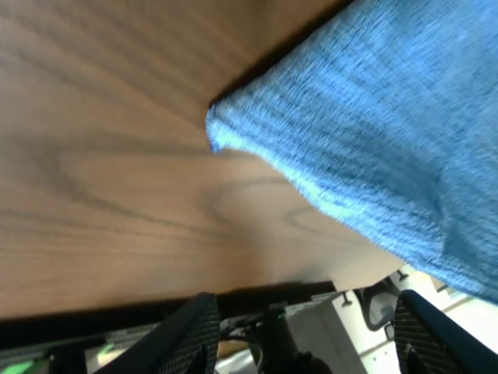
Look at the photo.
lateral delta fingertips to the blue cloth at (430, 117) 74 mm right
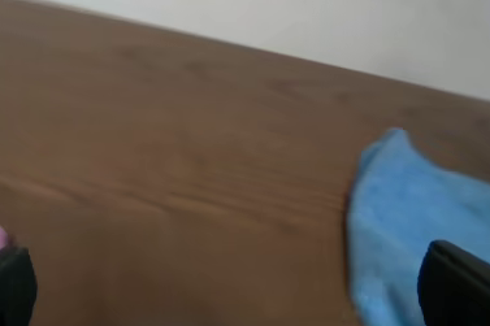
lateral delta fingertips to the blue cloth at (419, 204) 194 mm right
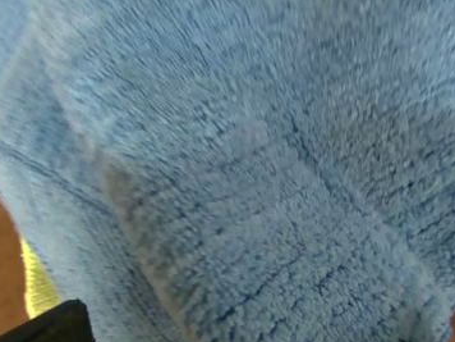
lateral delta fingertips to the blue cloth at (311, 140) 10 mm right
